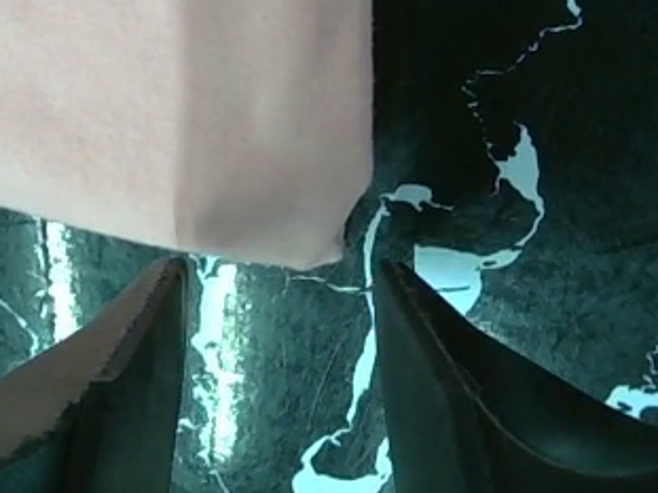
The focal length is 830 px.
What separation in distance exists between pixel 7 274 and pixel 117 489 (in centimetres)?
12.5

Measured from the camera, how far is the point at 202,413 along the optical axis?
20.7 centimetres

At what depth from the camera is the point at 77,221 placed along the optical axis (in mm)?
160

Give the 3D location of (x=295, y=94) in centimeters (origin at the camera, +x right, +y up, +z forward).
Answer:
(-0.5, 2.4, 13.1)

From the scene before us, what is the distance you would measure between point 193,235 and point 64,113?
0.032 metres

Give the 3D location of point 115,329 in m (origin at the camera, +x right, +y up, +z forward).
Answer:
(-0.028, -0.011, 0.108)

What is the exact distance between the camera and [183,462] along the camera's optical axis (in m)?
0.222

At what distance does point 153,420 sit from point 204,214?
0.157 ft

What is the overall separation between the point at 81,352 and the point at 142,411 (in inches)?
0.44

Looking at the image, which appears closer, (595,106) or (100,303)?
(595,106)

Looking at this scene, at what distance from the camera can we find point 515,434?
7.5 centimetres

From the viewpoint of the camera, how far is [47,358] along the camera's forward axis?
98mm

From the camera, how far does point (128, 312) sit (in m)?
0.115

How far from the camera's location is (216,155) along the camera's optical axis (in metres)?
0.142

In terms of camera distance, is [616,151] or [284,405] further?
[284,405]

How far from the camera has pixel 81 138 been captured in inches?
5.83

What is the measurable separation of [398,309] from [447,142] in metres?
0.035

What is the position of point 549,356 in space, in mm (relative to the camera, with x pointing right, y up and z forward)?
(42, -21, 162)

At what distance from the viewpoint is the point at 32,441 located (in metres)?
0.070

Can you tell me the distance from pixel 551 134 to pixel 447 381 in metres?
0.058

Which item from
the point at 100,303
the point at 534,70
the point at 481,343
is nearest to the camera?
the point at 481,343

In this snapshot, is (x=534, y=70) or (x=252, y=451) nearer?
(x=534, y=70)

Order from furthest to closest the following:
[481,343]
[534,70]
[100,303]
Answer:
[100,303], [534,70], [481,343]
